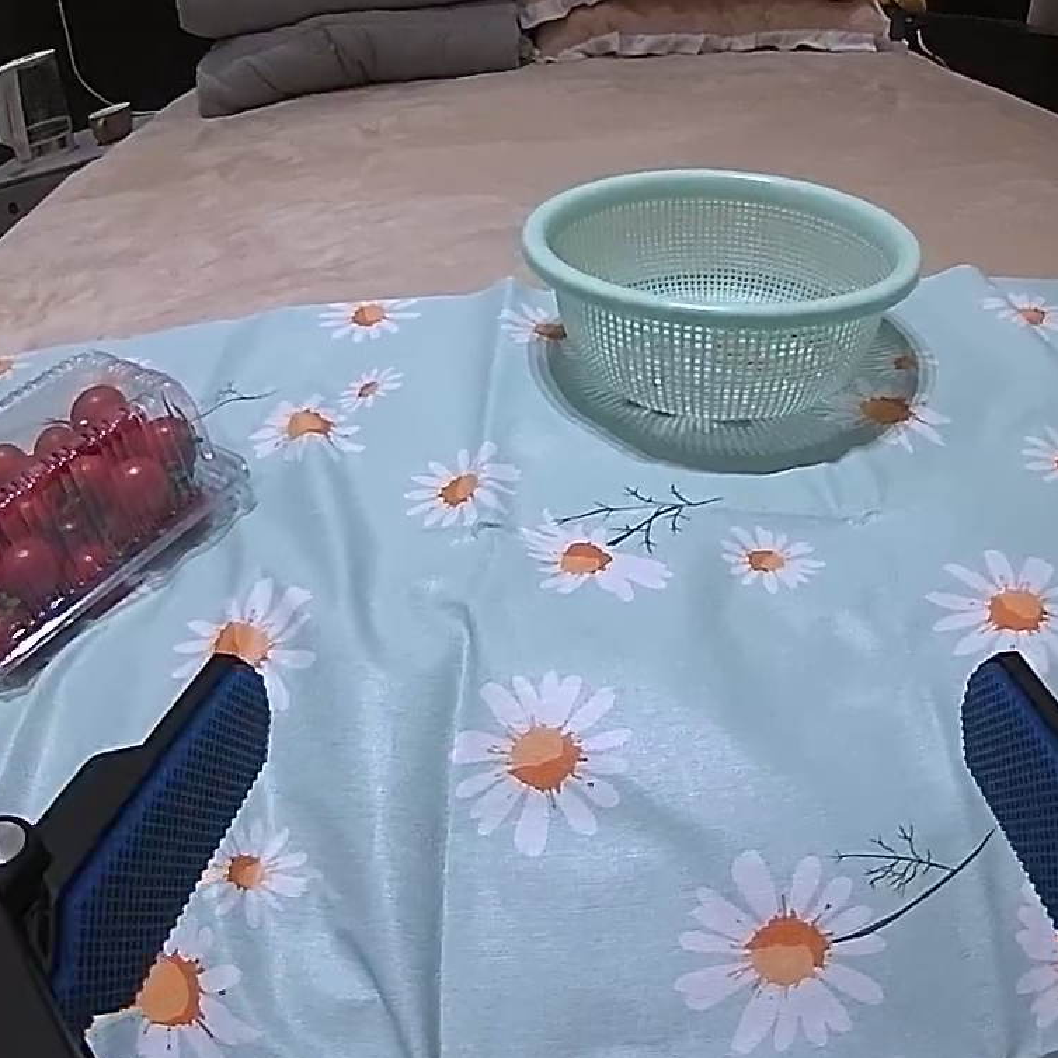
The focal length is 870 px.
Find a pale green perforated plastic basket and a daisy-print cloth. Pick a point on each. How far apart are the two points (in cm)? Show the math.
Pale green perforated plastic basket: at (686, 267), depth ≈ 54.5 cm
Daisy-print cloth: at (616, 926), depth ≈ 21.6 cm
Offset in the image plane ≈ 24.6 cm
Depth offset = 54.5 - 21.6 = 32.9 cm
Straight-line distance = √(offset in the image plane² + depth offset²) = √(24.6² + 32.9²) = 41.1 cm
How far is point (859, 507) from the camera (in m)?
0.365
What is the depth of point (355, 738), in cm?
26.7
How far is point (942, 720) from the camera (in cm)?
26.3
